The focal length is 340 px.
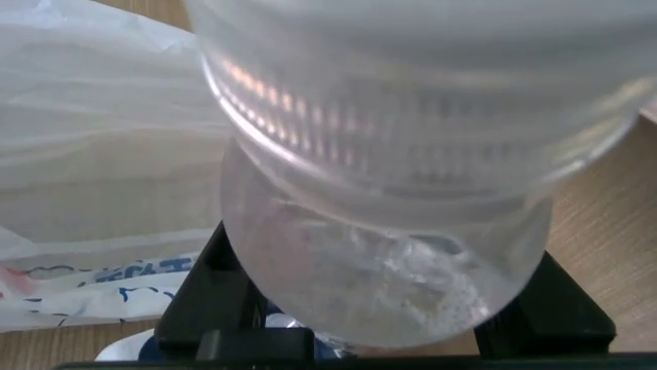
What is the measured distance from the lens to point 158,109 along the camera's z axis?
0.268 metres

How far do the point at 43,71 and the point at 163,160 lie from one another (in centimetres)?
11.4

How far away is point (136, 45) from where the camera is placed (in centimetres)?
20.1

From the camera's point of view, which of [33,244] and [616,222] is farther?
[616,222]

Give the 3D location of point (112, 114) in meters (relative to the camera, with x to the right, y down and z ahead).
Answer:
(-0.165, -0.053, 0.257)

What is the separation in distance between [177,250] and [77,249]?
6.4cm

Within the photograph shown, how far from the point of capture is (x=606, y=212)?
0.316 meters

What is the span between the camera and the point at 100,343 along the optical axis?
0.196m

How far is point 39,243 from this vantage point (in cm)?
22.2

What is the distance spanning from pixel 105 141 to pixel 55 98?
0.178 feet

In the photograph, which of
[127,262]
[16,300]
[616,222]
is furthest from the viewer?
[616,222]

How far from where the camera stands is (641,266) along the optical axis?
0.295 m

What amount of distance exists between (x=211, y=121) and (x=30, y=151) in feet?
0.433

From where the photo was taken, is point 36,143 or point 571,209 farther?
point 571,209

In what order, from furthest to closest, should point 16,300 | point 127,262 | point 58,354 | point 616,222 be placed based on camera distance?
point 616,222
point 127,262
point 58,354
point 16,300

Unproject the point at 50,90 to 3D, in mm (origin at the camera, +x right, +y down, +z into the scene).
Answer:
(-180, -60, 218)

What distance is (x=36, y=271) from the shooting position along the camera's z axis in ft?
0.688

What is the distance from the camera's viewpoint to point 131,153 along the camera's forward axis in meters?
0.290

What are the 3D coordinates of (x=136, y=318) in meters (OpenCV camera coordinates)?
(-0.100, 0.071, 0.175)

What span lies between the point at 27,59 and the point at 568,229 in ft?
1.503

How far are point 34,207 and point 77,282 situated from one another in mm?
68

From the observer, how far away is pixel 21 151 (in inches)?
9.47
